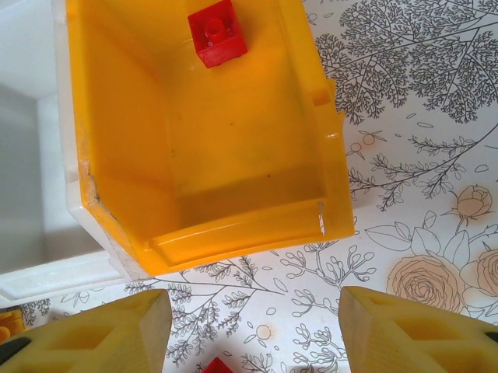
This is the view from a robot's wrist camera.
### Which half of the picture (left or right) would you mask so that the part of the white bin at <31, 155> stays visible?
right

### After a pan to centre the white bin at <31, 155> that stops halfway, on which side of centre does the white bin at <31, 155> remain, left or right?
left

